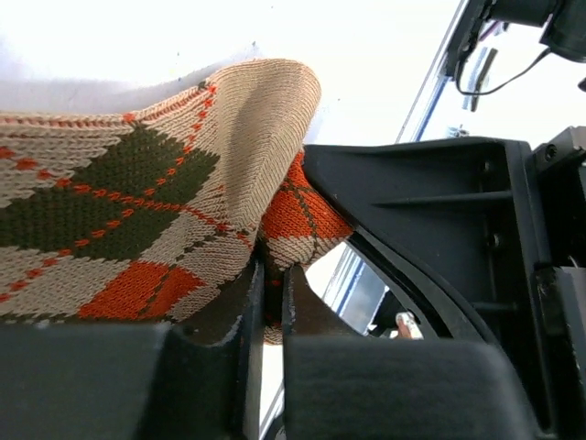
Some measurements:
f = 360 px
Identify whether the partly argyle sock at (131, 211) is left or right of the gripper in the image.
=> My answer: left.
